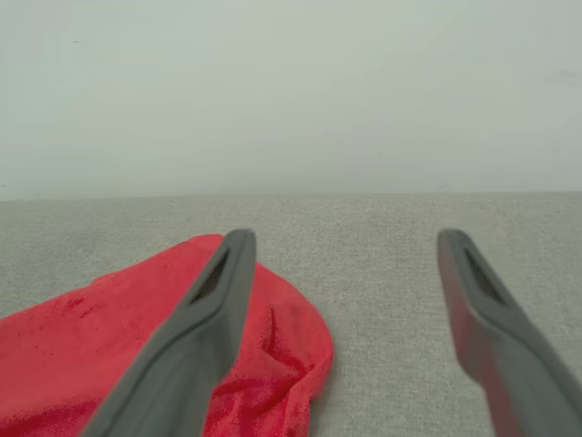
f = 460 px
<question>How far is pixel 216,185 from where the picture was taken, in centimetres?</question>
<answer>74.2 cm.</answer>
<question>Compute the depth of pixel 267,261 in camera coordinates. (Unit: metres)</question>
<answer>0.396 m.</answer>
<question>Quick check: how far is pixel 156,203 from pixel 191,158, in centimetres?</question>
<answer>19.3 cm.</answer>
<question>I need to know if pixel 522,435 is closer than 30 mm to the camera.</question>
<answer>No.</answer>
